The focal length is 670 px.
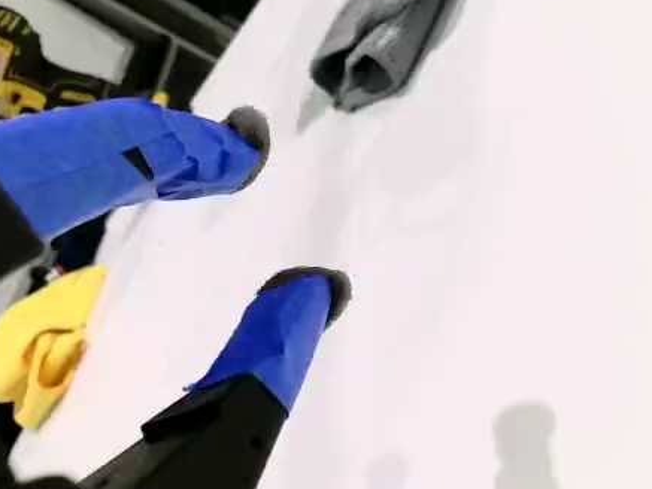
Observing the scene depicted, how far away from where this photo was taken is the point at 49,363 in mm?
772

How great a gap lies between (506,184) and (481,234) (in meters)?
0.020

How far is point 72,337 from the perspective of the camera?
0.789 metres

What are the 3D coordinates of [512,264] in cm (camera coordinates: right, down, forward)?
(5.8, 0.6, 20.8)

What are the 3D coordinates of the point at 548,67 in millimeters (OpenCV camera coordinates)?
(78, -62, 231)

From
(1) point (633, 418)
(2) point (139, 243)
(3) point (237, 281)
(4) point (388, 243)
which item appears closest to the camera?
(1) point (633, 418)

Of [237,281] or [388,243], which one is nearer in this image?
[388,243]

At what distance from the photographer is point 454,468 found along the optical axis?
0.195 m

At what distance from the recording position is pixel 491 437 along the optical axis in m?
0.187

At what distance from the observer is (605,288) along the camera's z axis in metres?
0.172

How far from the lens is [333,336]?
0.289m

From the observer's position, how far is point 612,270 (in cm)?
17.2

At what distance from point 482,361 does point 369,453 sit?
0.058 meters

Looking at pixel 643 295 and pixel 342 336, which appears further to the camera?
pixel 342 336

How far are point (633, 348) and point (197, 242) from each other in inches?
17.05

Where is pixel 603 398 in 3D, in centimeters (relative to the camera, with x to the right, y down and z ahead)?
(6.7, 3.7, 16.0)

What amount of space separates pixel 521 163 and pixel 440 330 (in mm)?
63

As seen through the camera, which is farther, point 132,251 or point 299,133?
point 132,251

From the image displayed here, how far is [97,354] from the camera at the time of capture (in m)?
0.702

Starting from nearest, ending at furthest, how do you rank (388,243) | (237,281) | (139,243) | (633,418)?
(633,418) → (388,243) → (237,281) → (139,243)

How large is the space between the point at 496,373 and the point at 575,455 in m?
0.039

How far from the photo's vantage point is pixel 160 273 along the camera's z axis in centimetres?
61.4

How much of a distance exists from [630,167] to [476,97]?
0.095 metres
